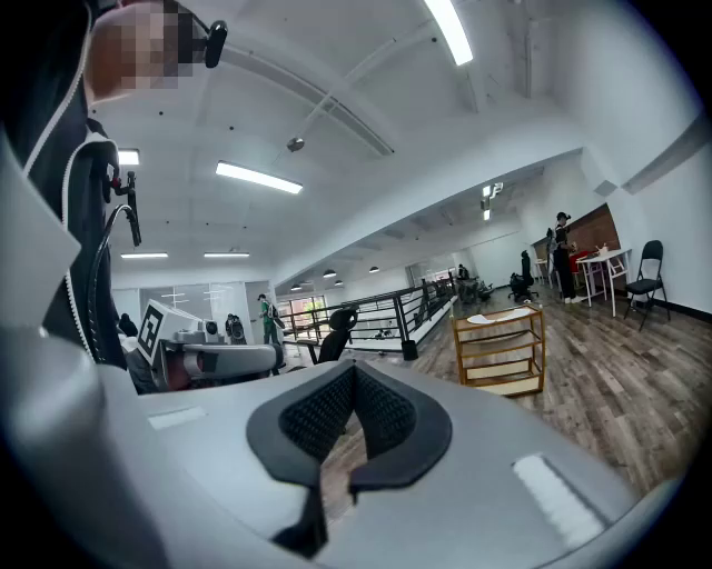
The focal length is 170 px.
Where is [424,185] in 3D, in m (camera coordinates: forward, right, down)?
(2.308, 1.040, -1.410)

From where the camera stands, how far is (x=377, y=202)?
2903 millimetres

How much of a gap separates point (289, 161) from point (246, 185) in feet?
3.479

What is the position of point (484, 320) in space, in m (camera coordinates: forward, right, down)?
(1.070, 0.963, 0.337)

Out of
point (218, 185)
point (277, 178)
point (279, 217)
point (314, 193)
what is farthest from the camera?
point (279, 217)

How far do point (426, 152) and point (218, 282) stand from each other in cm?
613.9

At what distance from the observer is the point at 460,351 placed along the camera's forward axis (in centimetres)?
113.5

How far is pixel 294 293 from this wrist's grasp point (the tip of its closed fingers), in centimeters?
565.4

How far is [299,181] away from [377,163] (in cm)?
159.8

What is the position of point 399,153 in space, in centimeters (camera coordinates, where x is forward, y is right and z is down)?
(249.3, 74.4, -212.7)

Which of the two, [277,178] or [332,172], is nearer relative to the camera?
[277,178]

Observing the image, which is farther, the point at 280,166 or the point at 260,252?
the point at 260,252

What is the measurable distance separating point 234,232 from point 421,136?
16.920 feet

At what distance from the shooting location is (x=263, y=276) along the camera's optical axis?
5332 millimetres

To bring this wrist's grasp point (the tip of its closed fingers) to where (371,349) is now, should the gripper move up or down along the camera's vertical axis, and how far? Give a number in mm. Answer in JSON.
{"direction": "down", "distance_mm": 1331}

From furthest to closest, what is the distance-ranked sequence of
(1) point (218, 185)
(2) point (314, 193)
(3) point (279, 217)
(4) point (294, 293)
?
(4) point (294, 293)
(3) point (279, 217)
(2) point (314, 193)
(1) point (218, 185)

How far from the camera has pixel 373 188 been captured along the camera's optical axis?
295.2cm

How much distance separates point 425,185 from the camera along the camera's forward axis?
7.529 feet

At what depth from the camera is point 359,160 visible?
9.342ft

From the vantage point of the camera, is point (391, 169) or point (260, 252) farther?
point (260, 252)

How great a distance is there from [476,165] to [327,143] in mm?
2321

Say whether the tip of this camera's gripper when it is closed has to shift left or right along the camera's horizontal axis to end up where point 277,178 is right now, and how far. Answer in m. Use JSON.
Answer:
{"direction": "left", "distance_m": 1.069}

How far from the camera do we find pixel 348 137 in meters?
2.310

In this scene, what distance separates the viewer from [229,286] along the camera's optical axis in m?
4.525

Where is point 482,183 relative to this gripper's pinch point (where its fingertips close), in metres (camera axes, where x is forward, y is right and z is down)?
(1.662, 1.680, -1.288)

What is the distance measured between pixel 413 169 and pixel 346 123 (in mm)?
1259

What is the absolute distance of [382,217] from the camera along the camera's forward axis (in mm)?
2832
